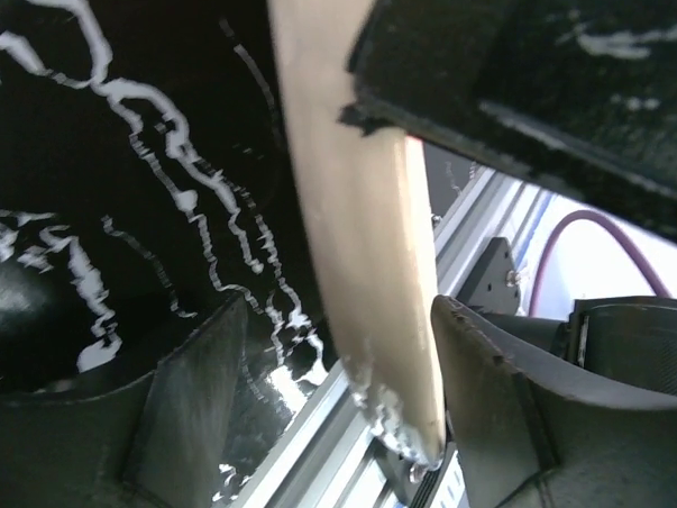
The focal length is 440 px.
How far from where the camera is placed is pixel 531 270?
0.409 m

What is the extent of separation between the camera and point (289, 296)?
185 mm

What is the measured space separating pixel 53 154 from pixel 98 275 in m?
0.036

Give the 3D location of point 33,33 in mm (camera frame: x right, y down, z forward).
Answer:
(-81, -58, 116)

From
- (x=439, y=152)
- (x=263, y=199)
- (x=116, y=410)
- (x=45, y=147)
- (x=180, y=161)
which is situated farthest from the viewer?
(x=439, y=152)

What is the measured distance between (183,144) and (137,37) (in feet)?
0.113

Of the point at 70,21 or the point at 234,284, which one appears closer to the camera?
the point at 70,21

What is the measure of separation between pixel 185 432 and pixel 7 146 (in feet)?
0.282

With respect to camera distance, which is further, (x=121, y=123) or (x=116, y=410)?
(x=121, y=123)

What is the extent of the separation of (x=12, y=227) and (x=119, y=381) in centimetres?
6.5

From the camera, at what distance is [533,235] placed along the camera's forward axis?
419 millimetres

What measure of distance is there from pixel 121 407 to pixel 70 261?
7.7cm

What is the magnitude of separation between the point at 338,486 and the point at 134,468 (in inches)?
6.55

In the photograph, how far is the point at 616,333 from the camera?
209mm

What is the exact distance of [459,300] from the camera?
0.976 ft

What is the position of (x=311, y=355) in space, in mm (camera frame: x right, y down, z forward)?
(-12, 45, 196)

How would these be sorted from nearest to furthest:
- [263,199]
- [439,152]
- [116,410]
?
1. [116,410]
2. [263,199]
3. [439,152]

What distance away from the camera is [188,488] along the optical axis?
9.2cm

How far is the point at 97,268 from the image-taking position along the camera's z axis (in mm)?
129

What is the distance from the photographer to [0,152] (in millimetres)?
111

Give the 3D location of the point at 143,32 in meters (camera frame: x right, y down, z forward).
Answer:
(-0.061, -0.070, 0.137)

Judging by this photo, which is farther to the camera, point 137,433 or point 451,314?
point 451,314

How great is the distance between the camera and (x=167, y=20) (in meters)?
0.143
